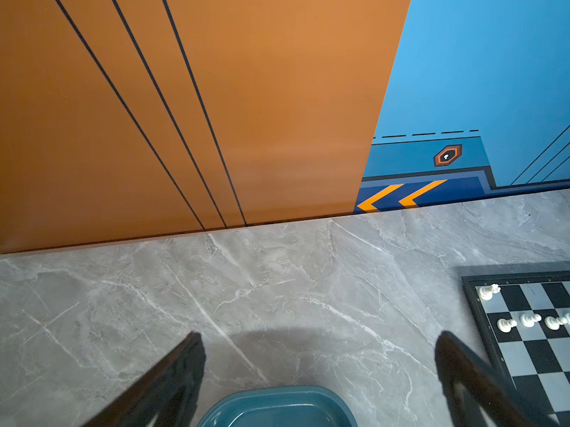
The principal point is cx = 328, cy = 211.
Question: State the position of the white pawn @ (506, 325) relative to the fingertips of the gripper as x, y, z values in cm, with the camera axes being x right, y down, z forward.
Answer: (25.4, 9.7, 23.2)

